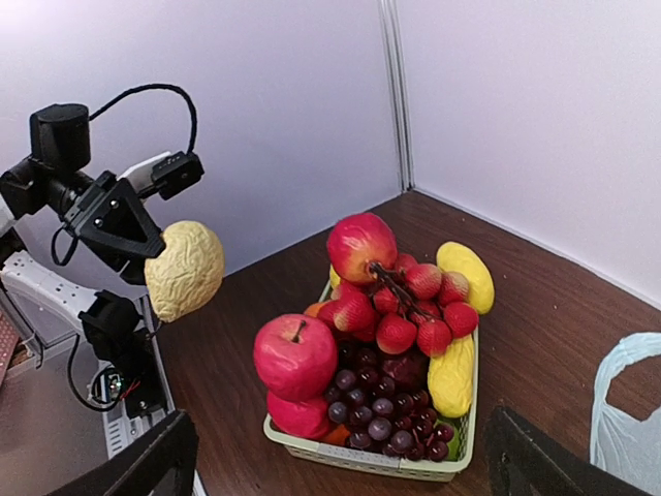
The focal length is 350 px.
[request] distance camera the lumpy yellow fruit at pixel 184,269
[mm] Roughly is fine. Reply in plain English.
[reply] Looks like 254mm.
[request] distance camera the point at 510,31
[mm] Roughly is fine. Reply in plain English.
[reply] Looks like 507mm.
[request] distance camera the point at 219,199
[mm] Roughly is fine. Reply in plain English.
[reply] Looks like 695mm.
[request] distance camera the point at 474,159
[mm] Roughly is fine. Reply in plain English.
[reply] Looks like 724mm.
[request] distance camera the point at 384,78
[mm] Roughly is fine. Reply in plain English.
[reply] Looks like 799mm.
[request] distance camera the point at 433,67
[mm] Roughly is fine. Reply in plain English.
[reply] Looks like 709mm.
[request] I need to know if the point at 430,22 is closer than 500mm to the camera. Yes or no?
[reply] No
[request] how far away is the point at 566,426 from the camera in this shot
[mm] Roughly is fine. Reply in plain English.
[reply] I'd estimate 324mm.
